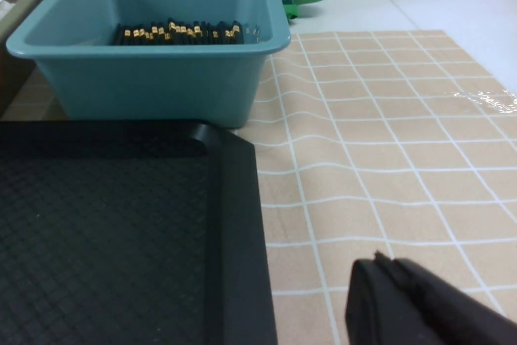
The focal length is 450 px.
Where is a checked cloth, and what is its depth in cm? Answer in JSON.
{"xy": [388, 152], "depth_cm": 39.1}
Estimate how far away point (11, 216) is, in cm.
33.4
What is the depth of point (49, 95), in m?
0.48
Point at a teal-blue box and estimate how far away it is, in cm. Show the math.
Position in the image: (150, 83)
Endpoints: (26, 58), (265, 58)
Apparent span = 265 - 26 = 239 px
Real span ≈ 18.8 cm
Depth = focal length · real span / apparent span = 450 · 18.8 / 239 = 35.4 cm
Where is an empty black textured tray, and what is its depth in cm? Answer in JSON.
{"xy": [41, 227], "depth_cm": 32.5}
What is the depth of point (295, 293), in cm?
28.0
